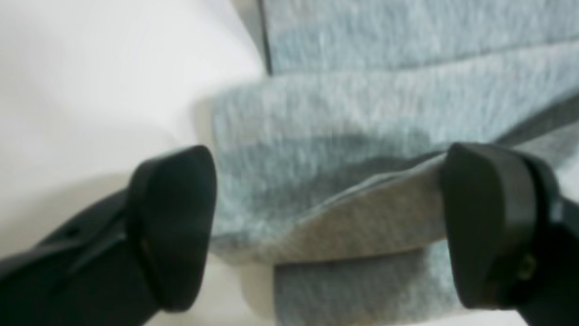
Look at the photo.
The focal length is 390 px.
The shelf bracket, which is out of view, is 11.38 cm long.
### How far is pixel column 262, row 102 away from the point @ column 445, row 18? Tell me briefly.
~74 millimetres

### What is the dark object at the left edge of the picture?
a black gripper finger

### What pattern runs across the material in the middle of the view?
stripes

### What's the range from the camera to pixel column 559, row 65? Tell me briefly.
Looks like 125 millimetres.

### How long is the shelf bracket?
11.38 cm

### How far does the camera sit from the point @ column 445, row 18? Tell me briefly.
139 millimetres from the camera.

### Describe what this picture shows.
Two black gripper fingers are over a folded piece of grey-blue fabric lying on a white surface.

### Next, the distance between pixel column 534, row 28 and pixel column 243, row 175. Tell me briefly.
Estimated: 118 millimetres.

